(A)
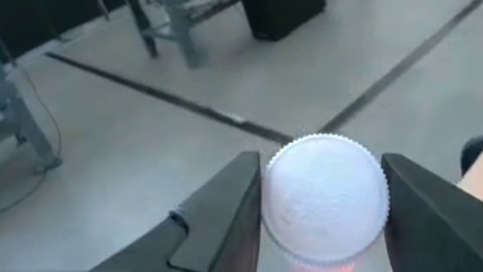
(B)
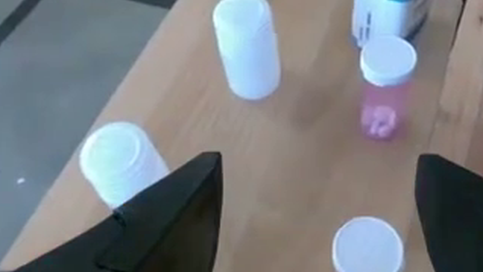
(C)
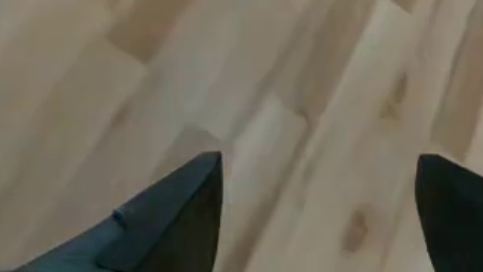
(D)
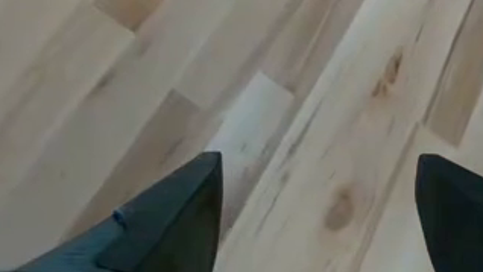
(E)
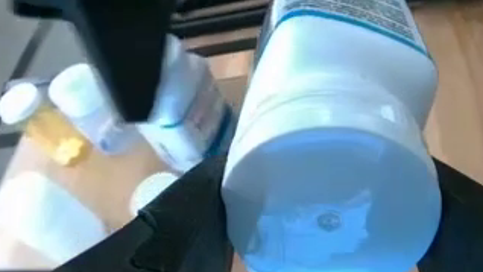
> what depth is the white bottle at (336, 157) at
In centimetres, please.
8 cm
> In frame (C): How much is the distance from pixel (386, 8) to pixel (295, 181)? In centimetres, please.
18 cm
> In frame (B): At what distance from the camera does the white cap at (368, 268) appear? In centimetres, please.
18 cm
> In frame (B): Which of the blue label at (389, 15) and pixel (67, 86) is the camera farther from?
Pixel (67, 86)
